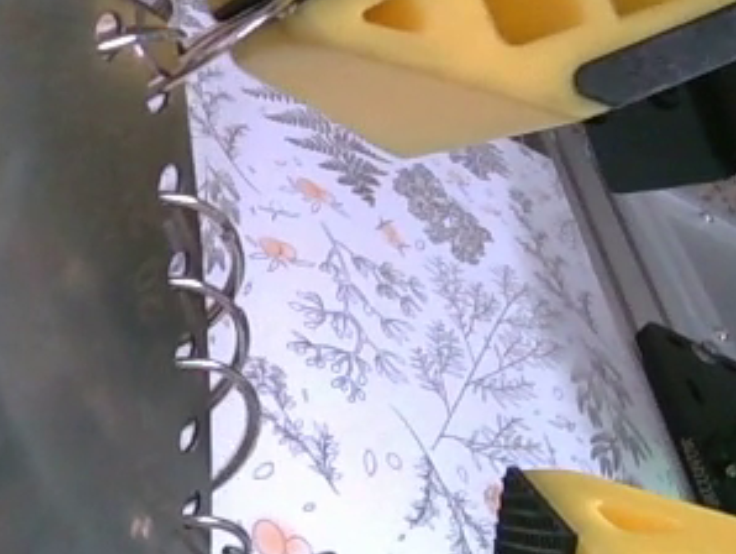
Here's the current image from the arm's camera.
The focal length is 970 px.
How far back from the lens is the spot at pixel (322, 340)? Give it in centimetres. 37.7 cm
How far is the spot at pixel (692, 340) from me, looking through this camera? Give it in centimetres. 53.8 cm
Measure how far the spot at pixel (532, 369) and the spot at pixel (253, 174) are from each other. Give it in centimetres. 15.0 cm
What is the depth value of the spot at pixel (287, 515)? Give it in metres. 0.306 m
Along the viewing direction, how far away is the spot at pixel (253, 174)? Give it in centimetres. 43.2 cm
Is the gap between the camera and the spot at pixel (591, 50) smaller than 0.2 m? yes
